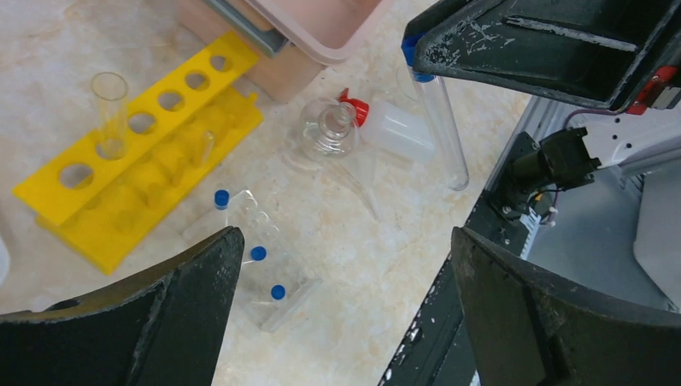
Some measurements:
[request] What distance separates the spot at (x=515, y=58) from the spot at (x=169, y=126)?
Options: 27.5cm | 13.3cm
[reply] 27.5cm
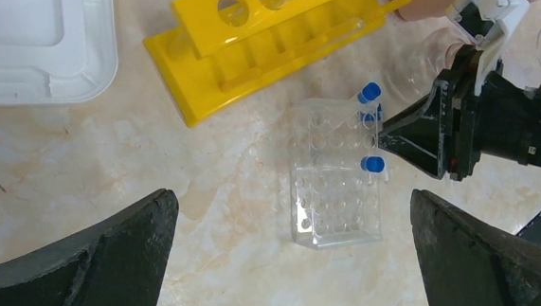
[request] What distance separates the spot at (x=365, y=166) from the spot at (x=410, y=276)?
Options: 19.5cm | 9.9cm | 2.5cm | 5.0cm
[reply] 19.5cm
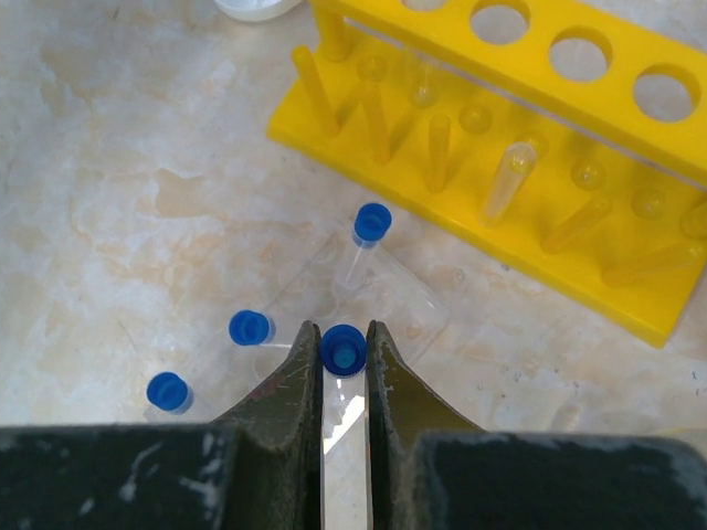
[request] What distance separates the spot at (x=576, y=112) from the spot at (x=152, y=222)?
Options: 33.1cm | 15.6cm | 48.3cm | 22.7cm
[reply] 22.7cm
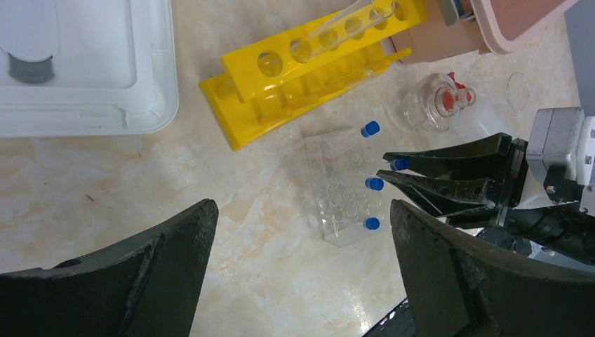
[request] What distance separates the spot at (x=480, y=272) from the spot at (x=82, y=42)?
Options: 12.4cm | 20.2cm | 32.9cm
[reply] 32.9cm
